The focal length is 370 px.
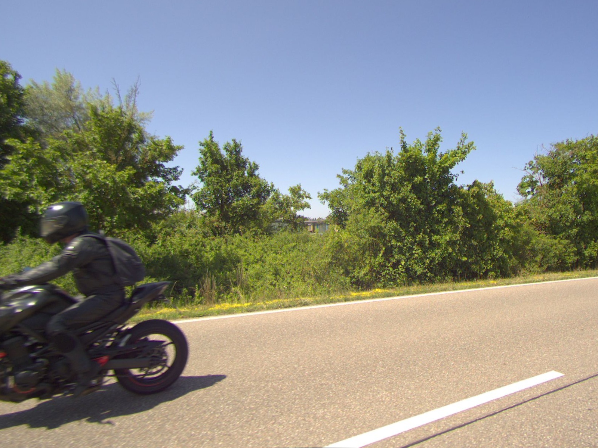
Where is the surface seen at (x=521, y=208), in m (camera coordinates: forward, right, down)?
(17.46, 10.85, -0.70)

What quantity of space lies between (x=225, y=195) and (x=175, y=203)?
6.03m

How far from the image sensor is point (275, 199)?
988 inches

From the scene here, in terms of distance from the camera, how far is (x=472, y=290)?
8.64 m

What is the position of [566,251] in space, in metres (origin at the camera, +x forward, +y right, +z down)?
(15.52, 11.66, 1.17)

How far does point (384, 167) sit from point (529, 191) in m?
12.8

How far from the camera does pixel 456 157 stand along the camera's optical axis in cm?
1235

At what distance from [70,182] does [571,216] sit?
790 inches

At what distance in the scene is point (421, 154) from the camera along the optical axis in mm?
12924

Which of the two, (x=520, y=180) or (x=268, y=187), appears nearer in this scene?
(x=268, y=187)

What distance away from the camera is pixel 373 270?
445 inches

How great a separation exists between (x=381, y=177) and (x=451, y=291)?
4431 millimetres

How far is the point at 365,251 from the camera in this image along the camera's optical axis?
11.3 m

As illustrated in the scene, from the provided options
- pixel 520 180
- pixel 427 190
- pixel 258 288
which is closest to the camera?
pixel 258 288

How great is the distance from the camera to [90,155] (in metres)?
10.3

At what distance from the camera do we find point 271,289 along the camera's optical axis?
3.71 metres

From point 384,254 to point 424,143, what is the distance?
4226 mm

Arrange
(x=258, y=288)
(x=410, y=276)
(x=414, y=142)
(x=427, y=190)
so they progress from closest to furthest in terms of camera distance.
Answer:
(x=258, y=288) → (x=410, y=276) → (x=427, y=190) → (x=414, y=142)

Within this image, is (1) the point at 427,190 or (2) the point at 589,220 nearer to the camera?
(1) the point at 427,190

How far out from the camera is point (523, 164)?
19203 millimetres

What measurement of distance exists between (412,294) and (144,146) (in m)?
8.94

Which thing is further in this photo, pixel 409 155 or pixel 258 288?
pixel 409 155

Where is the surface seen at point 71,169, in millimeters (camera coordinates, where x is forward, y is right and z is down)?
(8826, -5286, -1228)
